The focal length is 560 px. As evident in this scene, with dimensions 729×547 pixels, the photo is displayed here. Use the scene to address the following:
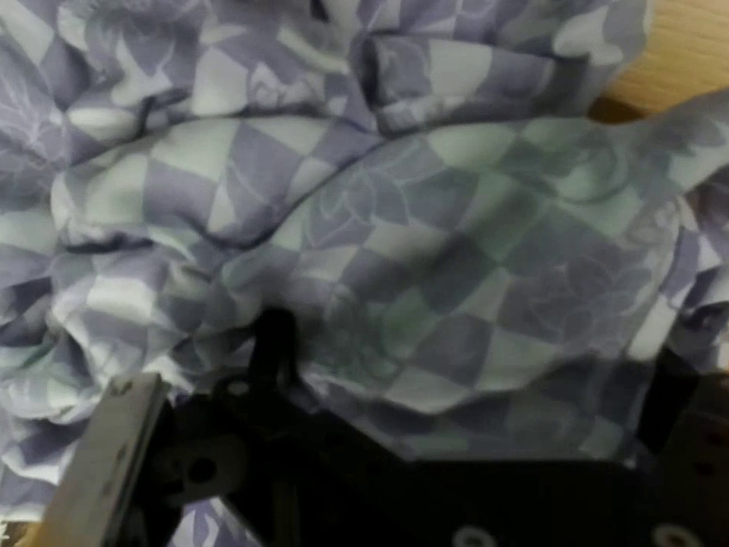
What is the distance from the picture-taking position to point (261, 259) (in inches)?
5.45

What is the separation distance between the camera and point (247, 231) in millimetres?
140

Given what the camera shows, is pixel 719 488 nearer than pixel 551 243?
Yes

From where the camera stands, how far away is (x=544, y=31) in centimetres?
13.8

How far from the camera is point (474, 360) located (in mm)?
129

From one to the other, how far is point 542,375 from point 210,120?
0.101m

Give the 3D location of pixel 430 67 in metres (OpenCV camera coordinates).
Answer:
(0.016, -0.050, 0.137)

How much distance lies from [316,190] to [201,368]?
5.4cm

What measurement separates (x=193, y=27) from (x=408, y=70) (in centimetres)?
5.3

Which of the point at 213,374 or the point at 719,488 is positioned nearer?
the point at 719,488

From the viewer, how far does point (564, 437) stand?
0.132 meters

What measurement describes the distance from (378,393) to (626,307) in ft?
0.196

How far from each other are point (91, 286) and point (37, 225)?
25 mm

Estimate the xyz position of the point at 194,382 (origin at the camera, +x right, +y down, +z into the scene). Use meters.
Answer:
(-0.044, 0.028, 0.141)

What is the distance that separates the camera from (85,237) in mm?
140

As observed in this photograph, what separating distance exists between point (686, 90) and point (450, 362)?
0.117 m

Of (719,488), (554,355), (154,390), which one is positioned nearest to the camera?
(719,488)

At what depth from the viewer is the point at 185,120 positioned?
0.140 metres

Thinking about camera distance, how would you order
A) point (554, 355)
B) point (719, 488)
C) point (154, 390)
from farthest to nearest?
point (554, 355), point (154, 390), point (719, 488)

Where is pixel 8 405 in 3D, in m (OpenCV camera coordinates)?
(-0.097, 0.036, 0.148)

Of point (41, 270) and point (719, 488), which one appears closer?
point (719, 488)

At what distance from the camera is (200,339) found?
141 mm

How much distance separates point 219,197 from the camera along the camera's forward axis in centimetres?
13.6
